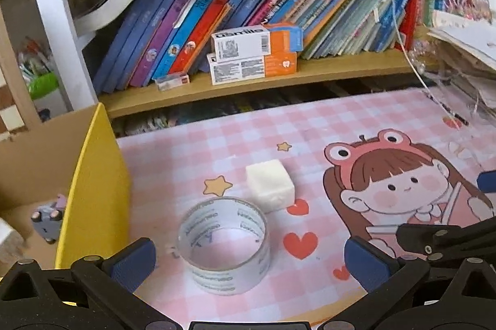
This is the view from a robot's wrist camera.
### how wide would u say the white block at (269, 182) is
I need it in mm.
44 mm.

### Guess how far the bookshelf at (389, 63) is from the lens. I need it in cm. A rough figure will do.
53 cm.

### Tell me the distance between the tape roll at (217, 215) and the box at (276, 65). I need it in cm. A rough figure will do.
29 cm.

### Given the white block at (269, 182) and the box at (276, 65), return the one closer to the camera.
The white block.

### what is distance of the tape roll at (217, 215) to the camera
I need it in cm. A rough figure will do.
30 cm.

